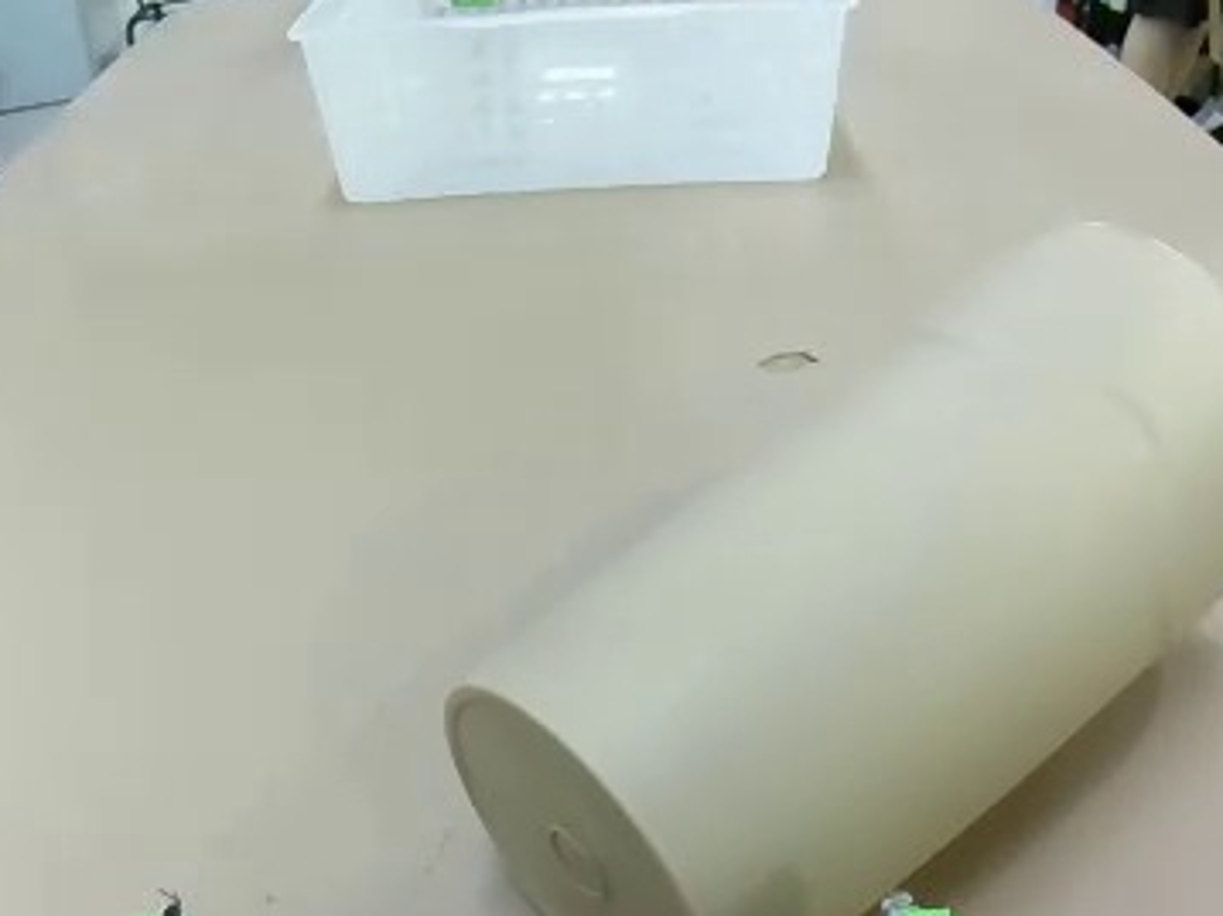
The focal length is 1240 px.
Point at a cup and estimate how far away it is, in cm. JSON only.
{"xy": [886, 627], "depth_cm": 17.1}
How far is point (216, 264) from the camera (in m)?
0.444
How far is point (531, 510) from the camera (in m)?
0.309
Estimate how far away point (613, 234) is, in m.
0.432
